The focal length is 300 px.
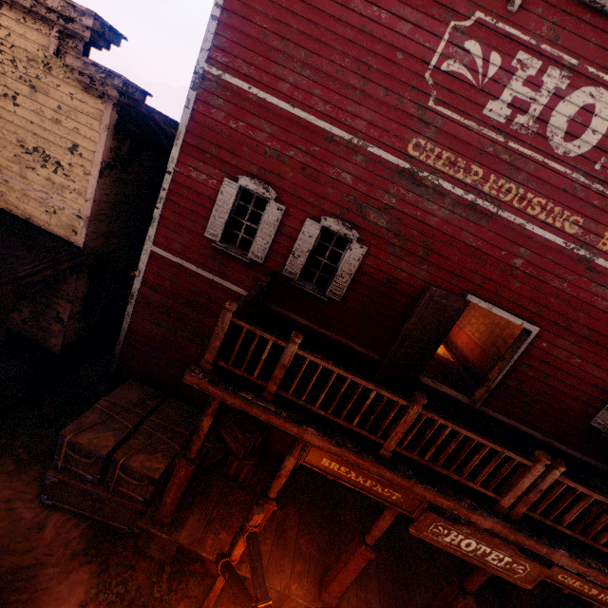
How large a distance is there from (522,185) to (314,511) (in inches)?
342

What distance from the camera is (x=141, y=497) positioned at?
6137 millimetres

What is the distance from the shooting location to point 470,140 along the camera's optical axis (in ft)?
19.4

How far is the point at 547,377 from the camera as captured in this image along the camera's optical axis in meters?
7.01

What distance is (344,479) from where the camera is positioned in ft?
15.0

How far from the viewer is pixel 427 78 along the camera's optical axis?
18.8ft

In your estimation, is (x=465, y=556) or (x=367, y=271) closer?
(x=465, y=556)

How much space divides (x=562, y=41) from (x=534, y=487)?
737cm

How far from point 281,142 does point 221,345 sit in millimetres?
4488

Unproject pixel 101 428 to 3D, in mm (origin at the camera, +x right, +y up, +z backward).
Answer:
(-4167, -2567, -6246)

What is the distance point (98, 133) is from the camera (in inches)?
263

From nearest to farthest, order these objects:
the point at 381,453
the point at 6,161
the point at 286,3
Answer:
the point at 381,453 → the point at 286,3 → the point at 6,161

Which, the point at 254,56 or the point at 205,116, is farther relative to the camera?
the point at 205,116

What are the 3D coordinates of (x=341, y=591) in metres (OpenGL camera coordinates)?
(0.72, -5.53, -5.85)

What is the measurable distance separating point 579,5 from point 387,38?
3180mm

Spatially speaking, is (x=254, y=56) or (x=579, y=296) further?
(x=579, y=296)

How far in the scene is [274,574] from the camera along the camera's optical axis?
600 cm

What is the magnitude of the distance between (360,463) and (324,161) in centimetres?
562

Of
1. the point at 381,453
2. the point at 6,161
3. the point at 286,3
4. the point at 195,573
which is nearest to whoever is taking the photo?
the point at 381,453

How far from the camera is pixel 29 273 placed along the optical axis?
640 cm

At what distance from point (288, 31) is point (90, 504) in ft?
33.3

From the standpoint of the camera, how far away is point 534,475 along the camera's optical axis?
13.8 feet

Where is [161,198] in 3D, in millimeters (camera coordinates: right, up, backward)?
(-3274, 2425, -6961)
